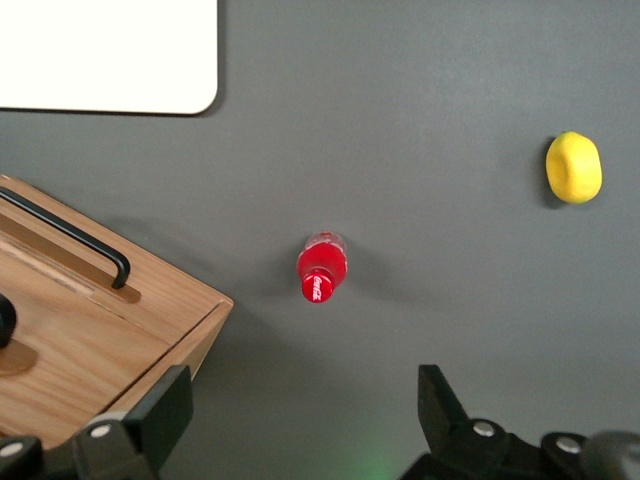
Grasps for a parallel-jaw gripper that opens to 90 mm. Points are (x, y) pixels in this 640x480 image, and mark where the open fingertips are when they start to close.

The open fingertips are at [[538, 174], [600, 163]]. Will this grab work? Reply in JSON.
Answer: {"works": true}

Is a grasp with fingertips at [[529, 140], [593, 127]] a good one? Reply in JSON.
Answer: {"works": false, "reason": "slips"}

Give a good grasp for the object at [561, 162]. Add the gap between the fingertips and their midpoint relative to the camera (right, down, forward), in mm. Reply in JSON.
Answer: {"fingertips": [[534, 184], [603, 151]], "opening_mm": 88, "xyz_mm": [295, -88, 461]}

